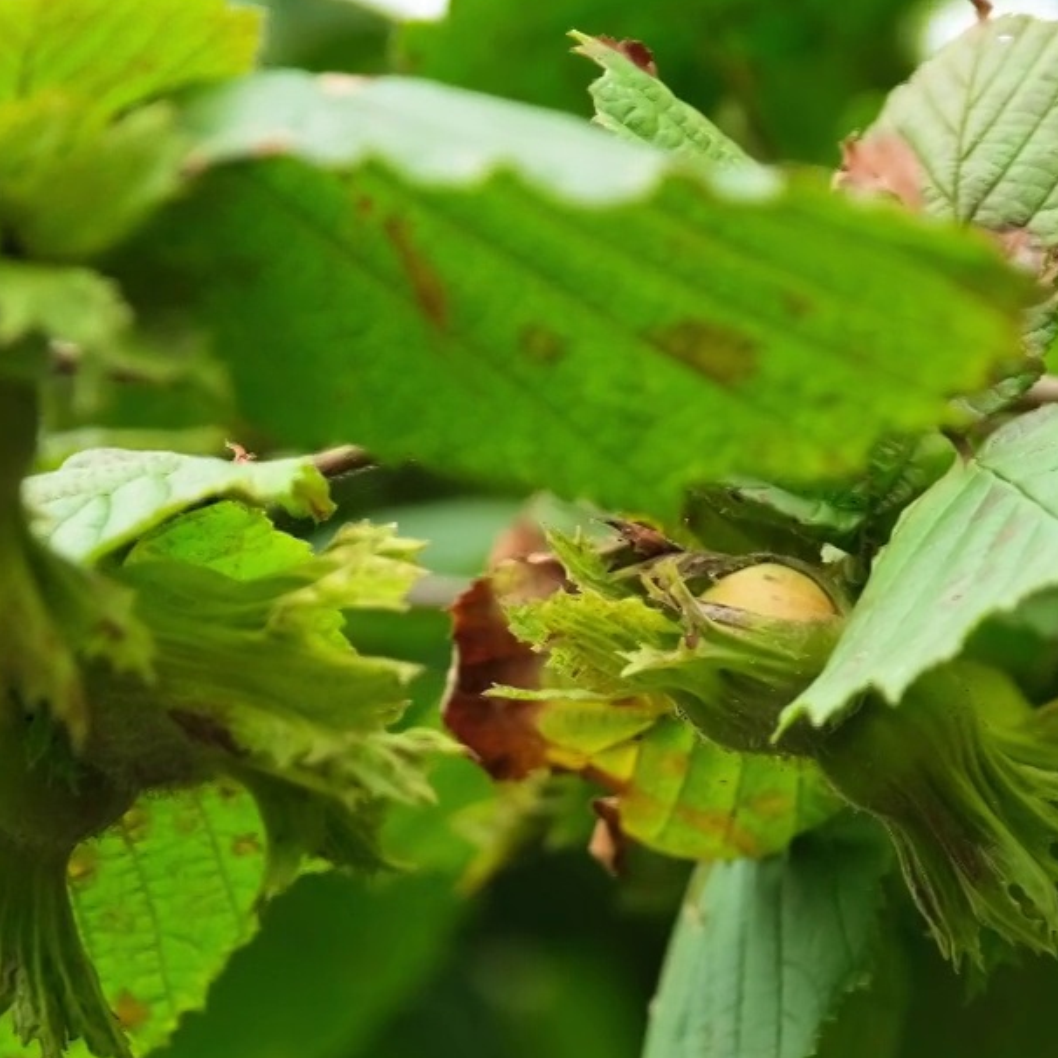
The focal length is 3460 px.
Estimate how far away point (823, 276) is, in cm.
32.5
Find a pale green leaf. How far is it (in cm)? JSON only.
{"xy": [561, 295], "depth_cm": 34.3}
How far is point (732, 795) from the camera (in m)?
0.443
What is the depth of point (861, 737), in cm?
38.0
